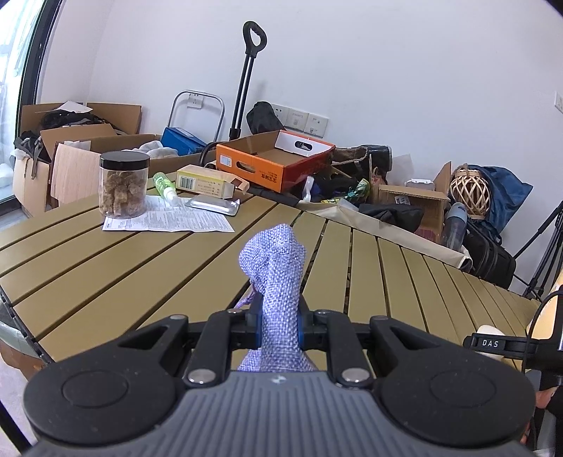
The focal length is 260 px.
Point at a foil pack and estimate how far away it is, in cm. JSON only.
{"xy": [213, 205], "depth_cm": 46.9}
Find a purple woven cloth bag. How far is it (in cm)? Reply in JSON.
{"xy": [276, 267], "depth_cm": 13.6}
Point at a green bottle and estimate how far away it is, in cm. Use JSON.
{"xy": [164, 184], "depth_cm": 46.5}
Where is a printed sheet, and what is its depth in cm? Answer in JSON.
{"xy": [165, 219], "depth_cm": 38.9}
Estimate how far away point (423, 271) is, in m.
0.46
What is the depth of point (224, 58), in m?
1.01
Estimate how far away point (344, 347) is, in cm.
7.4
